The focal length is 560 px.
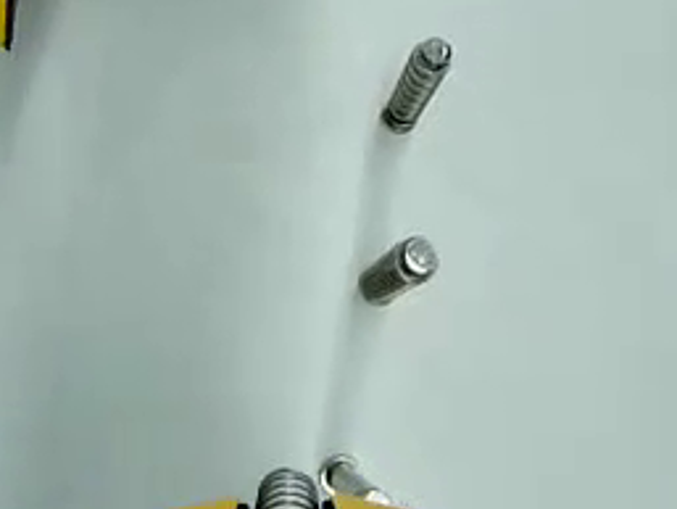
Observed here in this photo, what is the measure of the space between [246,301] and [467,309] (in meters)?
0.094

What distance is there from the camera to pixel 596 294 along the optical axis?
0.247 meters

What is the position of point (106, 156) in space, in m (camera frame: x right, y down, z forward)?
(-0.100, -0.042, 0.223)

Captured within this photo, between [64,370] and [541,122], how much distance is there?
249 millimetres

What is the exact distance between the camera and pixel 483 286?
238 millimetres

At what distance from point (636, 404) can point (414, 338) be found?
12.2 cm

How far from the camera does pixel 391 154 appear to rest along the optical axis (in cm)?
24.5

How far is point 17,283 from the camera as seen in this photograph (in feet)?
0.672

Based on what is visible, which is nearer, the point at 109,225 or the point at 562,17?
the point at 109,225

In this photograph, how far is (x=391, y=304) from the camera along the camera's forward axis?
230 millimetres

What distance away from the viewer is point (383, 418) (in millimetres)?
219

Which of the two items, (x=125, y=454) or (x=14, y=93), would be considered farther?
(x=14, y=93)

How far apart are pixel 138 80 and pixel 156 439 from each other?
0.157m

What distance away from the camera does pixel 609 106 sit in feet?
0.901

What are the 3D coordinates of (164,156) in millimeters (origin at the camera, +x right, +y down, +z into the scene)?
(-74, -42, 227)

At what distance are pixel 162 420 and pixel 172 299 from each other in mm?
49

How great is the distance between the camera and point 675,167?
27.4cm

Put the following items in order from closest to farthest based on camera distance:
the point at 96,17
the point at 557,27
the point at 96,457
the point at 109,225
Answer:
the point at 96,457 < the point at 109,225 < the point at 96,17 < the point at 557,27

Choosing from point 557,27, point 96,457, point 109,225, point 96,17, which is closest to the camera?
point 96,457

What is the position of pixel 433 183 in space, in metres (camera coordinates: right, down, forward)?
(0.043, -0.032, 0.245)

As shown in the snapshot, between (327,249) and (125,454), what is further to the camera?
(327,249)

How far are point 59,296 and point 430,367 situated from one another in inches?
6.16

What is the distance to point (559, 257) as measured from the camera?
24.8cm
